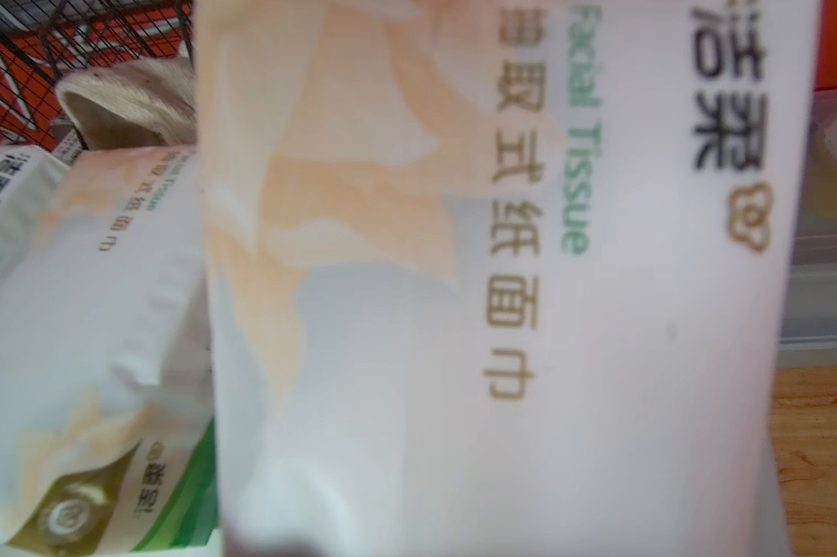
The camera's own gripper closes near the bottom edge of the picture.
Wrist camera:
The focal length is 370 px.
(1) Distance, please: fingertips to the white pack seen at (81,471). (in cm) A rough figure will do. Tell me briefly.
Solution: Estimated at 10 centimeters.
